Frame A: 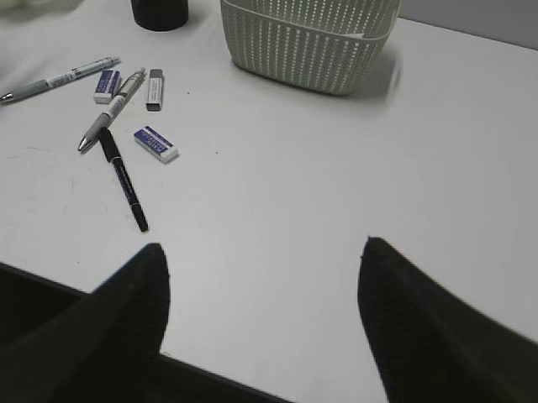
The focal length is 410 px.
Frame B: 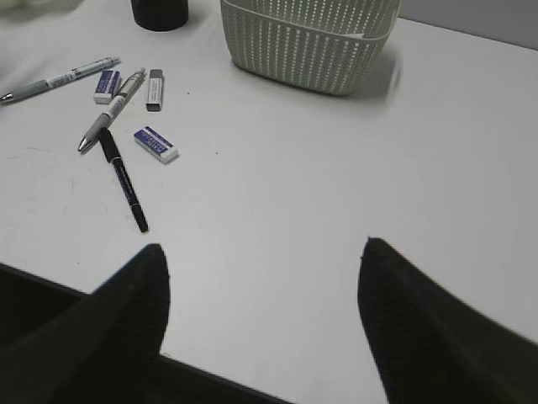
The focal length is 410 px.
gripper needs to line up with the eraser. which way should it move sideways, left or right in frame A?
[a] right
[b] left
b
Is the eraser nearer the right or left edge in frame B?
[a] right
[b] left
b
